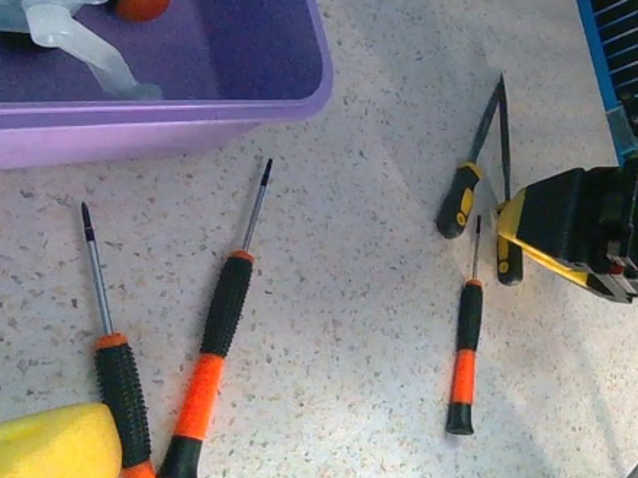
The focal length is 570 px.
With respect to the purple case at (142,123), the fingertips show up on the right side of the frame.
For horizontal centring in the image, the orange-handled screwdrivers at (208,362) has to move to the right.
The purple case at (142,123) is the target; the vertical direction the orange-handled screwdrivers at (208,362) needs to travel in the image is up.
